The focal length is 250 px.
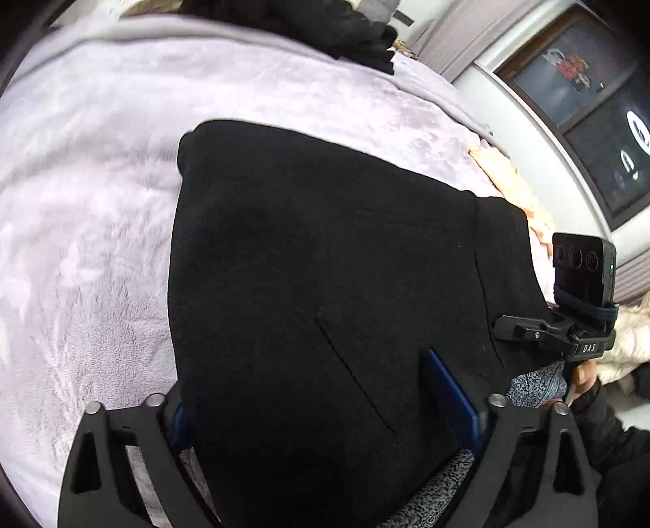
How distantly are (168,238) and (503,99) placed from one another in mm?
1970

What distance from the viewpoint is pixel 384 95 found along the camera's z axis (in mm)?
352

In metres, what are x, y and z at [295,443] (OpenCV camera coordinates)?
(-0.010, 0.057, 0.073)

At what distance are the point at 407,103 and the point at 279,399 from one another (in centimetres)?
51.9

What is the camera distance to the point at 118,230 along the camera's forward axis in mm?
105

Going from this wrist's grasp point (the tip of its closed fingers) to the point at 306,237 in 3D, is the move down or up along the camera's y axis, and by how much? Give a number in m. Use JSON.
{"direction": "up", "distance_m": 0.051}

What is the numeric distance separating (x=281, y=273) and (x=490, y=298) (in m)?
0.149

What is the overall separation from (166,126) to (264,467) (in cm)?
21.3

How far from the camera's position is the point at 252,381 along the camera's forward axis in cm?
7.5

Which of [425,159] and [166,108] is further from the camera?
[425,159]

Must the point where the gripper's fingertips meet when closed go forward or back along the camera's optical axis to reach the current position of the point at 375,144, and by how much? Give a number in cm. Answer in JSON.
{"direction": "forward", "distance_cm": 12.8}

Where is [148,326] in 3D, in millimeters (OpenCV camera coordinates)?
(-84, 22, 96)

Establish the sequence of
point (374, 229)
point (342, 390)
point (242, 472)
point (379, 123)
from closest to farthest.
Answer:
point (242, 472), point (342, 390), point (374, 229), point (379, 123)

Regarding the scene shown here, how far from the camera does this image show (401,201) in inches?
5.37

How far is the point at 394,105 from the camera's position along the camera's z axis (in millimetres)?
352

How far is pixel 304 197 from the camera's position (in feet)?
0.350

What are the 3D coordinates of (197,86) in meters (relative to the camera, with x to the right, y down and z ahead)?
(-0.123, -0.185, 0.165)

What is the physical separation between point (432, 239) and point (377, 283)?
0.056 m

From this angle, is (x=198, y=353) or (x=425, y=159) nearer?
(x=198, y=353)

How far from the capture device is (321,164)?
11.5cm

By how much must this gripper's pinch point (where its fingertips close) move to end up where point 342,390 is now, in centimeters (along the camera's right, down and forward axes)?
(0.7, 0.7, -4.2)

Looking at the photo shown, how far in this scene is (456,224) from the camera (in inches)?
6.08

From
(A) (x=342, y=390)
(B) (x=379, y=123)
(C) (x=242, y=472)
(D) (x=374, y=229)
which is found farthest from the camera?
(B) (x=379, y=123)

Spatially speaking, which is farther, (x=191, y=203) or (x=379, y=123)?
(x=379, y=123)

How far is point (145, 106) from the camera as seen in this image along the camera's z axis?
0.129 meters

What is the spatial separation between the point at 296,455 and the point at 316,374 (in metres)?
0.032

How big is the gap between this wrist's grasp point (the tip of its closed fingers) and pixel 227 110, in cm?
19.8
